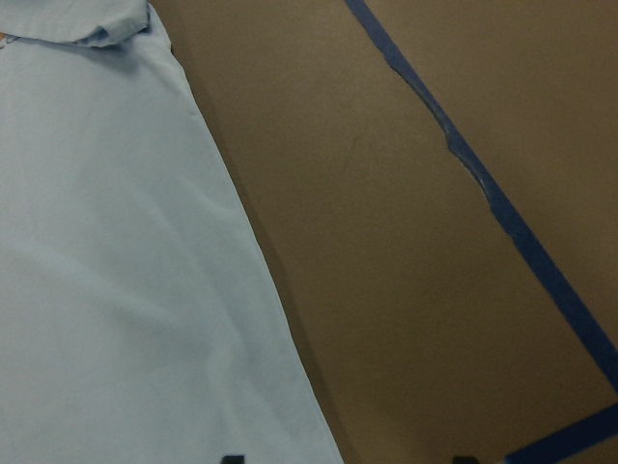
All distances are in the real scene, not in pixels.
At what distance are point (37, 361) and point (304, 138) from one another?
21.1 cm

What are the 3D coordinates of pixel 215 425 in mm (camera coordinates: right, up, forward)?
(-48, -99, 227)

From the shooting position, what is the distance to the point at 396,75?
260 mm

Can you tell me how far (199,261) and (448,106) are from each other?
6.50 inches

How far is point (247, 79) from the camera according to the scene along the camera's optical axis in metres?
0.292

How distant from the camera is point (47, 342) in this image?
0.273 meters

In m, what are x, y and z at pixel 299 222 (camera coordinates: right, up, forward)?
(-0.006, 0.004, 0.249)

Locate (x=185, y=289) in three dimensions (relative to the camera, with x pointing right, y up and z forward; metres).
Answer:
(-0.071, -0.034, 0.257)

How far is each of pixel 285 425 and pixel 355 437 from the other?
0.035 m

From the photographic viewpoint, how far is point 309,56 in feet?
0.927

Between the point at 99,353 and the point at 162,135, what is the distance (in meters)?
0.142

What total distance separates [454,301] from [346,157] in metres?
0.098

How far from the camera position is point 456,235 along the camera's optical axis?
0.729 ft

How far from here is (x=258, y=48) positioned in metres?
0.297

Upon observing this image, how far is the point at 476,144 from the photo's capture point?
0.234m

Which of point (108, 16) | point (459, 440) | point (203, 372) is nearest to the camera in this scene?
point (459, 440)

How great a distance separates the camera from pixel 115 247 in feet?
0.919

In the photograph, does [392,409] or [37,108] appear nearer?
[392,409]

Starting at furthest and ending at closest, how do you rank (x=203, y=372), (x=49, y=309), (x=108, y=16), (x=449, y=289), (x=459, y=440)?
1. (x=108, y=16)
2. (x=49, y=309)
3. (x=203, y=372)
4. (x=449, y=289)
5. (x=459, y=440)

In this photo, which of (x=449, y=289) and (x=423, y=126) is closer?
(x=449, y=289)

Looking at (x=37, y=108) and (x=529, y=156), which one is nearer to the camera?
(x=529, y=156)

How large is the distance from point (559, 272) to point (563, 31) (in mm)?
132

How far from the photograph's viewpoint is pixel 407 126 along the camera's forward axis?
9.77 inches
